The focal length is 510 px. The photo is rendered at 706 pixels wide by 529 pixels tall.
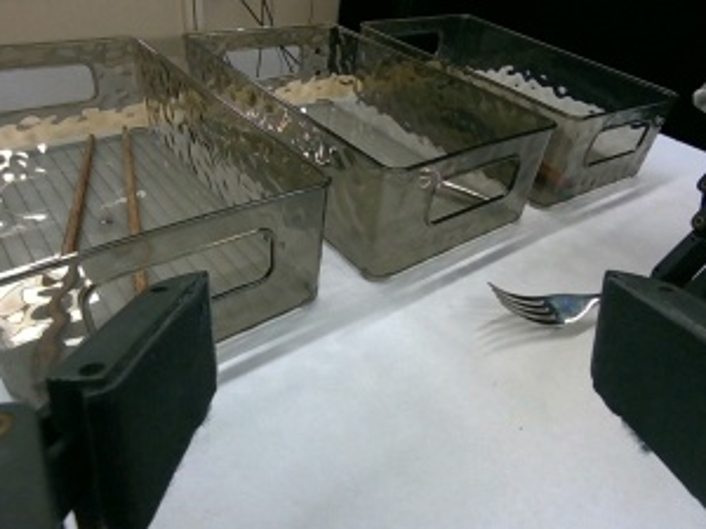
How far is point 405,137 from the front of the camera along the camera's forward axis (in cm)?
46.3

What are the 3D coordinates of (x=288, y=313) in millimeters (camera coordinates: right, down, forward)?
(-35, 27, 280)

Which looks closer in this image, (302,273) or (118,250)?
(118,250)

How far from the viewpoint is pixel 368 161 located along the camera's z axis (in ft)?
0.88

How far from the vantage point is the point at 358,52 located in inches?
18.59

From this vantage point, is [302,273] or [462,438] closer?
[462,438]

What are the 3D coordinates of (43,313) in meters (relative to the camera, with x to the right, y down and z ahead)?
(-0.112, 0.018, 0.187)

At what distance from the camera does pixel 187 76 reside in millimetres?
335

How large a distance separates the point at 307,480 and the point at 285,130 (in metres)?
0.21

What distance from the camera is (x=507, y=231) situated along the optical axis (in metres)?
0.37

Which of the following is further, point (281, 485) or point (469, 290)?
point (469, 290)

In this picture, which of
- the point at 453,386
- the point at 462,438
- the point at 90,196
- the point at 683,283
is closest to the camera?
the point at 462,438

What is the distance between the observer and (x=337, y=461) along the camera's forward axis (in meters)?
0.21

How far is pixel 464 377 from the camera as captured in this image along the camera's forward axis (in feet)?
0.84

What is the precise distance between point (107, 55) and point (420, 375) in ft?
1.10

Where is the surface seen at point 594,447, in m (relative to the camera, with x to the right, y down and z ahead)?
(0.110, 0.083, 0.228)

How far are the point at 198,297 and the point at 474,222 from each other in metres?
0.27

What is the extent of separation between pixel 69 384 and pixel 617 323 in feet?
0.28

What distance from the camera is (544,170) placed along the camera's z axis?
387 mm

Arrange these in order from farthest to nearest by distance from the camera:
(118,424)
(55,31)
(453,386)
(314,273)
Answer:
(55,31) > (314,273) > (453,386) > (118,424)

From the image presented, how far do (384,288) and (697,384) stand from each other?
0.770ft

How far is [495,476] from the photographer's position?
8.37 inches

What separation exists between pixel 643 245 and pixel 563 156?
0.09m
